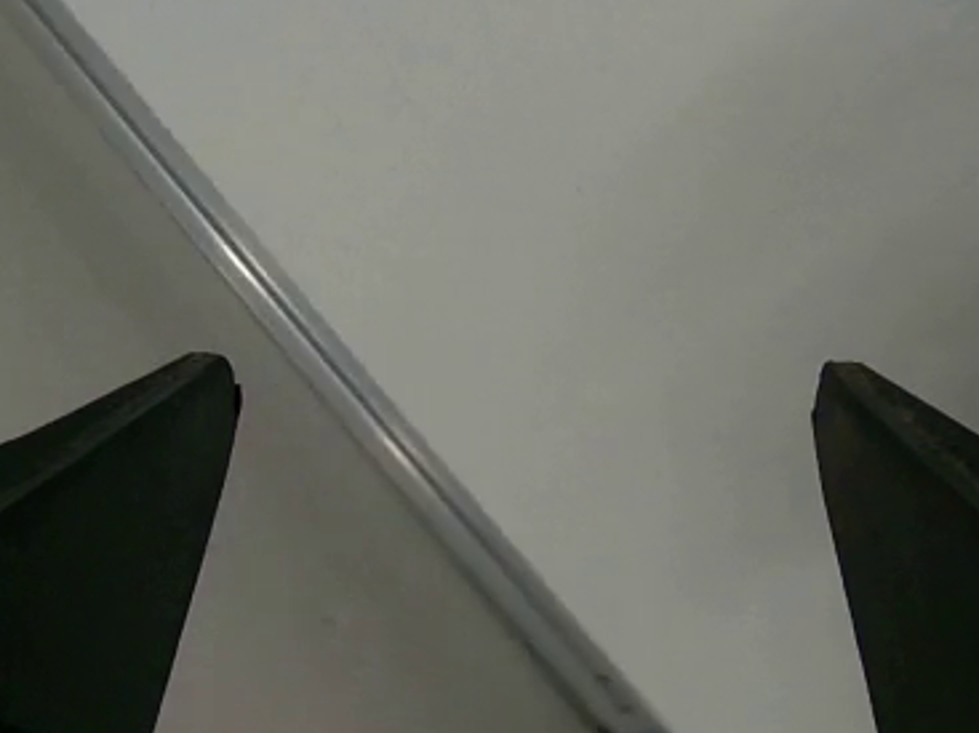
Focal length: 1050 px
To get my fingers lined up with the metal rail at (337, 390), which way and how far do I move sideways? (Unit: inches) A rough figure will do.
4 in to the left.
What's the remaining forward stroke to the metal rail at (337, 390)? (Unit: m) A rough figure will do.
0.16 m.
